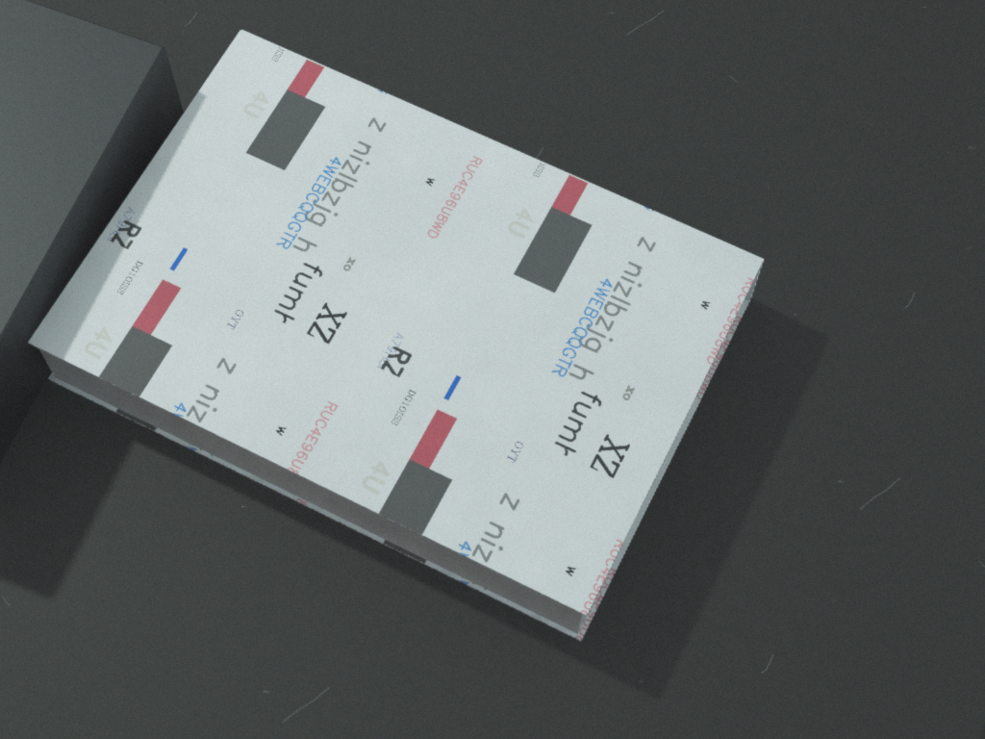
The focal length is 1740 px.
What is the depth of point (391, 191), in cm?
63.1
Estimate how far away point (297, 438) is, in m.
0.592
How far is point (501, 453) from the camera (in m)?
0.590
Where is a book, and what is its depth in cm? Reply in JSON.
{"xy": [403, 327], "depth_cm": 60.9}
